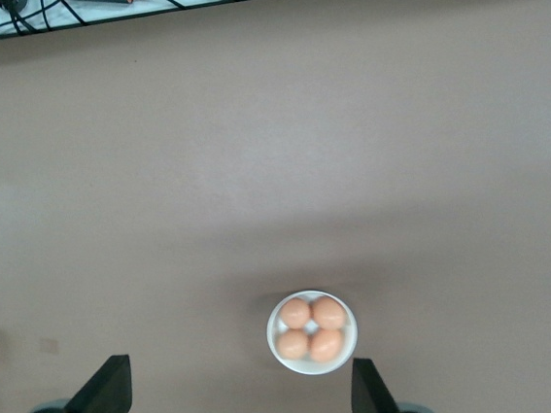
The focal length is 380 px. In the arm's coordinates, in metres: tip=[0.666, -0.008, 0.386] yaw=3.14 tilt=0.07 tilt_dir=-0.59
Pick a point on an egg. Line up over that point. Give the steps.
Egg: pixel (296, 310)
Spot straight below the gripper: (274, 248)
Error right in the picture ~ 0.030 m
Error up in the picture ~ -0.079 m
Picture right, in the arm's axes = (cos(yaw), sin(yaw)) = (cos(3.14), sin(3.14)) = (-1.000, 0.002)
Picture up, in the arm's axes = (-sin(yaw), cos(yaw)) = (-0.002, -1.000)
Move = error right * picture right + error up * picture up = 0.030 * (-1.000, 0.002) + (-0.079) * (-0.002, -1.000) = (-0.030, 0.079) m
Target = tip + move = (0.666, -0.008) + (-0.030, 0.079) = (0.636, 0.071) m
Distance to move = sqrt((-0.030)**2 + 0.079**2) = 0.085 m
Lined up before moving (within 0.02 m)? 0.085 >= 0.02, so no
